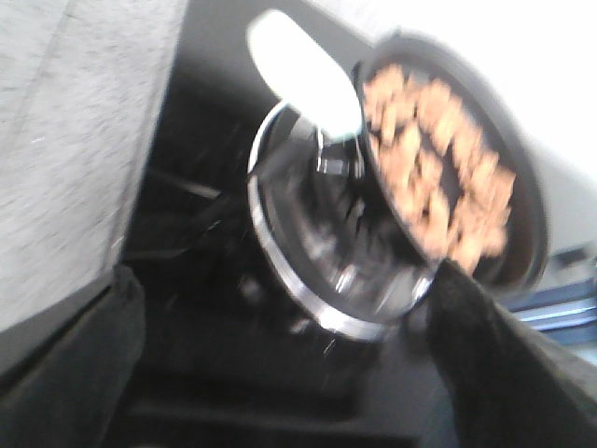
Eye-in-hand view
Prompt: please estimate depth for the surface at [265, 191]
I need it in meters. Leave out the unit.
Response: 0.271

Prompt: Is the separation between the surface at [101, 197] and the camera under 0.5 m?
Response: yes

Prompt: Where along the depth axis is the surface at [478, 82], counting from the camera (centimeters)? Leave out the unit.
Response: 32.8

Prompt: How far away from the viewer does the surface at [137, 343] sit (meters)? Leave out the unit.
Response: 0.096

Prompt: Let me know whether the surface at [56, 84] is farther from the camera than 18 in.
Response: no

